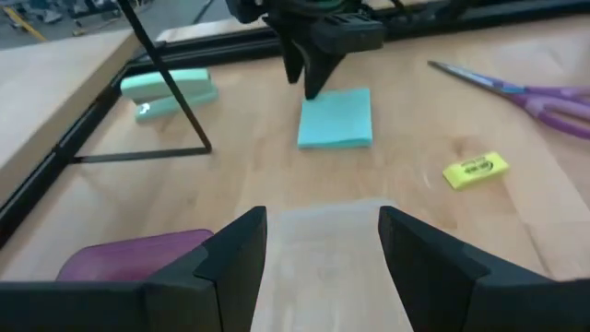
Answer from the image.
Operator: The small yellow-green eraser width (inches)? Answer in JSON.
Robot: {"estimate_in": 0.8}
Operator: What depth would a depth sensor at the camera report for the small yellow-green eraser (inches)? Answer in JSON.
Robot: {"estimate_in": 9.9}
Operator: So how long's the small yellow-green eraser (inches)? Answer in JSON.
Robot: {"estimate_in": 2.0}
